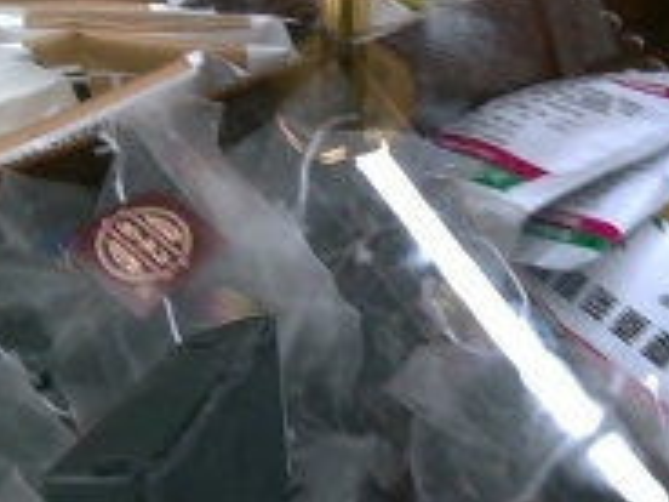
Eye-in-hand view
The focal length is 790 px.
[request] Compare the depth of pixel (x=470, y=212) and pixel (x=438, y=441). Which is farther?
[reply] Pixel (x=470, y=212) is more distant.
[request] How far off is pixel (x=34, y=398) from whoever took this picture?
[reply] Pixel (x=34, y=398) sits about 13.8 cm away.
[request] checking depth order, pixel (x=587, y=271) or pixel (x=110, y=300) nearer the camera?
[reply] Pretty sure it's pixel (x=110, y=300).
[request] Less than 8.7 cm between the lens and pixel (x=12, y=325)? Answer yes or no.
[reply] no
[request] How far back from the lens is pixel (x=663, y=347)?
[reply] 15.2 cm from the camera.
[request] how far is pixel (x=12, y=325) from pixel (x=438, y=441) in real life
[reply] The distance is about 7.3 cm.
